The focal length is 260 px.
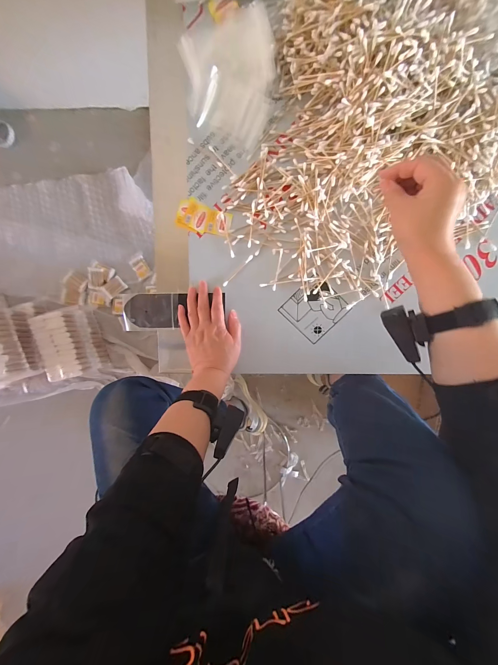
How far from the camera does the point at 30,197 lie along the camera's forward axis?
35.05 inches

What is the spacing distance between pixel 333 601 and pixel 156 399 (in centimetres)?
40.0

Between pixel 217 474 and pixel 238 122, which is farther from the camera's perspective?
pixel 217 474

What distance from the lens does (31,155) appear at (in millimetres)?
875

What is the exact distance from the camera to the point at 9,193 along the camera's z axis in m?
0.88

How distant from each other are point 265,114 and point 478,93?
1.016ft

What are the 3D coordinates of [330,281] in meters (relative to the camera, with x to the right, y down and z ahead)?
(0.139, -0.087, 0.439)

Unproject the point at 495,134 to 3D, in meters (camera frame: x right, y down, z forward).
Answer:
(0.361, -0.289, 0.376)

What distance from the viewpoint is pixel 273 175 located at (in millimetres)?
427

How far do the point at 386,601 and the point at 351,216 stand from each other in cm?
47.9

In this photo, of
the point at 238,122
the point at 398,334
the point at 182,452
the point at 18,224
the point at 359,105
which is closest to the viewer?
the point at 182,452

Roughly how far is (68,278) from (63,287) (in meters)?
0.06

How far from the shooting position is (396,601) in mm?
228

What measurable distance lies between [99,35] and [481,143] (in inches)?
41.97

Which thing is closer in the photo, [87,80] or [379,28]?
[379,28]

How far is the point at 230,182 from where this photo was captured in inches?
16.92

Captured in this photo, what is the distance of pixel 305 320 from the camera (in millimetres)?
453

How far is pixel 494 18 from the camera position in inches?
13.27

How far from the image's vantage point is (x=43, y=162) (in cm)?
87.8

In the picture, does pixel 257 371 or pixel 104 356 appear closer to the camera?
pixel 257 371

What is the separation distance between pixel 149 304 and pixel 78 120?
851 mm

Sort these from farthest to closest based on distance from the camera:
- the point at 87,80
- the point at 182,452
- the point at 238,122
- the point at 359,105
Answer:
the point at 87,80 → the point at 238,122 → the point at 359,105 → the point at 182,452

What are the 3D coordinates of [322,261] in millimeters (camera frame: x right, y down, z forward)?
(124, -119, 432)
